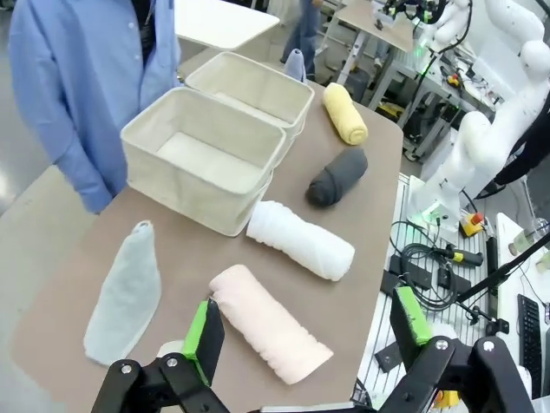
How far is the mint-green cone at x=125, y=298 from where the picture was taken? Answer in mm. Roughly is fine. 391 millimeters.
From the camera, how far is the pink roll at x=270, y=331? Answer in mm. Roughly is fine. 465 millimeters.
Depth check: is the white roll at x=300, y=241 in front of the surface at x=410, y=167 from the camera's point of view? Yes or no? Yes.
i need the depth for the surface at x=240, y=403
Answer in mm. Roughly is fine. 445 millimeters.
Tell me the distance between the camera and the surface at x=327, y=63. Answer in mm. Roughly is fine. 3530 millimeters.
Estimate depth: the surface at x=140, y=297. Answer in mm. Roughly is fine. 416 millimeters.
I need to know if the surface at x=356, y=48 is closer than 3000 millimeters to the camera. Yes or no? Yes.
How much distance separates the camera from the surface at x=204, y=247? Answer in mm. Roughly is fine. 599 millimeters.
